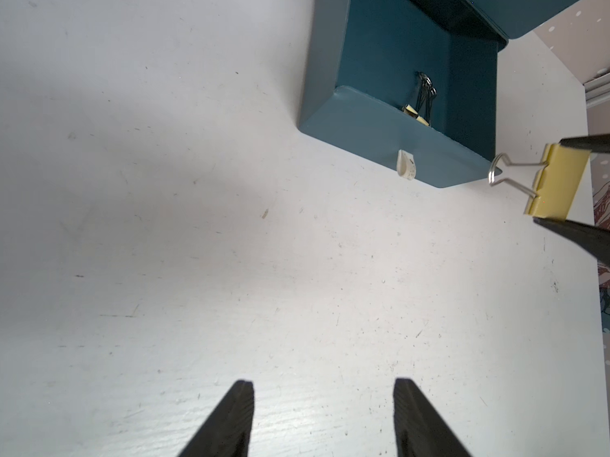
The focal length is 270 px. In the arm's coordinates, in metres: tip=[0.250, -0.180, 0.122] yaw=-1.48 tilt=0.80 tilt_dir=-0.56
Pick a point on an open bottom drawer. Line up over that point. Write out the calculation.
Open bottom drawer: at (382, 132)
Going straight down, the gripper lands at: (239, 332)
Offset right in the picture ~ 0.094 m
Offset up in the picture ~ 0.141 m
Picture right, in the arm's axes = (cos(yaw), sin(yaw)) = (cos(-1.48), sin(-1.48)) = (0.091, -0.996)
Picture up, in the arm's axes = (-sin(yaw), cos(yaw)) = (0.996, 0.091)
Move = offset right * picture right + offset up * picture up = 0.094 * (0.091, -0.996) + 0.141 * (0.996, 0.091) = (0.149, -0.081) m
Goal = tip + move = (0.250, -0.180) + (0.149, -0.081) = (0.399, -0.261) m
Distance to move = sqrt(0.149**2 + (-0.081)**2) = 0.170 m
Lined up before the move (within 0.02 m)? 0.170 >= 0.02, so no
